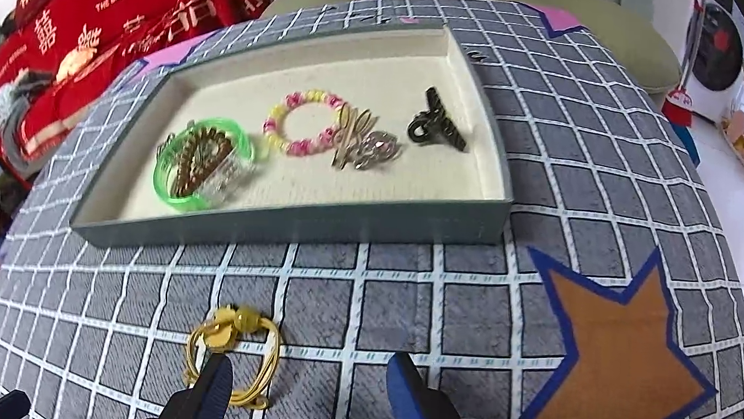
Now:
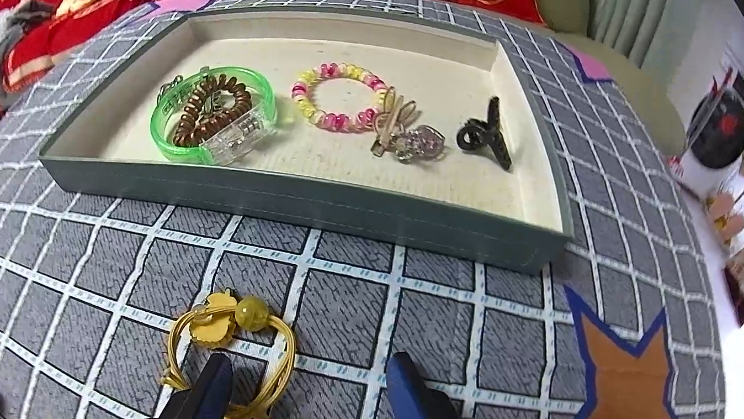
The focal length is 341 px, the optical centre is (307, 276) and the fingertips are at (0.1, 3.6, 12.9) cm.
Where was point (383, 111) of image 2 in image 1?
[340, 127]
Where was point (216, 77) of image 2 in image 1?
[199, 131]
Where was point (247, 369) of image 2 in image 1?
[249, 363]
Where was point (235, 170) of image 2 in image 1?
[223, 212]
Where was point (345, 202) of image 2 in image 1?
[313, 217]
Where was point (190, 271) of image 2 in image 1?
[200, 295]
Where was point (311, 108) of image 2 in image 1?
[279, 140]
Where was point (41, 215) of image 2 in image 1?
[81, 271]
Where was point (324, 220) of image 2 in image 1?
[299, 235]
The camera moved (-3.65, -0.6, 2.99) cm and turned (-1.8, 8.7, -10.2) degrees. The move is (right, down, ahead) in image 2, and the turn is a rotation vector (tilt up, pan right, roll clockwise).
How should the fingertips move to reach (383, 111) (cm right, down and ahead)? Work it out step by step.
Match in image 1: (340, 127)
Lens distortion: noticeable, but triangulation still works here
Corrected for the turn = (340, 127) rotated by (1.8, -8.7, 10.2) degrees = (315, 119)
Disparity in x = 315 - 383 = -68 px
Pixels from centre = 315 - 307 = 8 px
Depth = (focal length × move right - pixels from centre × move ahead) / disparity = (341 × (-3.65) - 8 × 2.99) / (-68) = (-1244.65 - 23.92) / (-68) = -1268.57 / (-68) = 18.7 cm
Right of the camera ≈ 4.6 cm
Down from the camera ≈ -10.0 cm
Offset = (right, down, depth) - fingertips = (4.6, -10.0, 18.7) - (0.1, 3.6, 12.9) = (4.5, -13.6, 5.8) cm
Is that point where the fingertips would close? no
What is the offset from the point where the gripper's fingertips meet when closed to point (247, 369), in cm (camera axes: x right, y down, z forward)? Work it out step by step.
Match in image 1: (249, 363)
Lens distortion: small
Corrected for the turn = (249, 363) rotated by (1.8, -8.7, 10.2) degrees = (180, 338)
Disparity in x = 180 - 247 = -67 px
Pixels from centre = 180 - 307 = -127 px
Depth = (focal length × move right - pixels from centre × move ahead) / disparity = (341 × (-3.65) - (-127) × 2.99) / (-67) = (-1244.65 - (-379.73)) / (-67) = -864.92 / (-67) = 12.9 cm
Right of the camera ≈ -2.4 cm
Down from the camera ≈ 3.7 cm
Offset = (right, down, depth) - fingertips = (-2.4, 3.7, 12.9) - (0.1, 3.6, 12.9) = (-2.5, 0.1, 0.0) cm
Is that point where the fingertips would close? maybe
